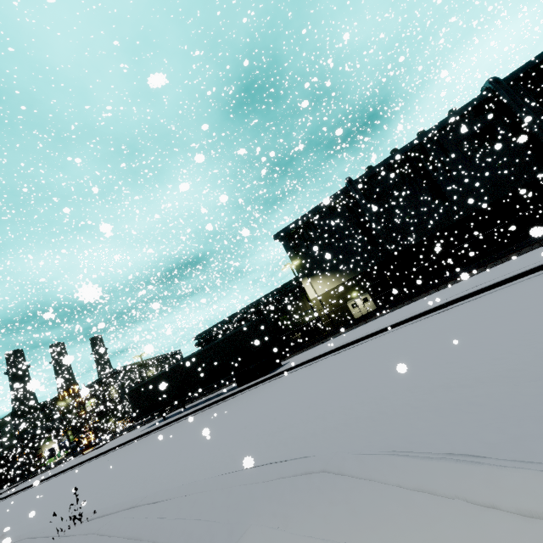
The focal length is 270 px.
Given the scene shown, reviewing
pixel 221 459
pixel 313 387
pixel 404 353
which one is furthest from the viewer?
pixel 313 387

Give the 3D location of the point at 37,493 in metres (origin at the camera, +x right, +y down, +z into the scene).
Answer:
(-15.32, 14.54, 17.80)

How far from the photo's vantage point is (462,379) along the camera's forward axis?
4.16m

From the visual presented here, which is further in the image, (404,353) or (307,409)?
(404,353)

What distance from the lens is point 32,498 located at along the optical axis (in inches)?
646

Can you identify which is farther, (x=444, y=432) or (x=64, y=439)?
(x=64, y=439)

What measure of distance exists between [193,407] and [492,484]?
76.4 ft

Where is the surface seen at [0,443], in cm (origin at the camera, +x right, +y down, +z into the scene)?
(-6721, 4260, 6731)

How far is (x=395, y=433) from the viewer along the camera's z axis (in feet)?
11.7

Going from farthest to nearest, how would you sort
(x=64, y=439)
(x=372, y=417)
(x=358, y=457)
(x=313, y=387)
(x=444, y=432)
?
(x=64, y=439) → (x=313, y=387) → (x=372, y=417) → (x=444, y=432) → (x=358, y=457)

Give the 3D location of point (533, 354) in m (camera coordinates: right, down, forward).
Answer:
(3.74, 1.18, 3.88)

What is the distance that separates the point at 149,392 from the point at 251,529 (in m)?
24.4

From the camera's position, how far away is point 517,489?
1638 millimetres

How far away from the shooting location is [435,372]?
499cm

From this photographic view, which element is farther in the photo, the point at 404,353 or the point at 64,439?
the point at 64,439

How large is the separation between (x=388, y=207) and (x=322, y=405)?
1288 inches

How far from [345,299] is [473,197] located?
59.7 ft

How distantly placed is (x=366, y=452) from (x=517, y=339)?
3503mm

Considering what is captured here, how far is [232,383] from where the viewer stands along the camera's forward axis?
1119 inches

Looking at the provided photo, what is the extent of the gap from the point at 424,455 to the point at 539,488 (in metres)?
1.29

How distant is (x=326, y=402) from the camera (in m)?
6.47

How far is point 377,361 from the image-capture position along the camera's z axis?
8.02 metres

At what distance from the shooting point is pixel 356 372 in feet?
26.2
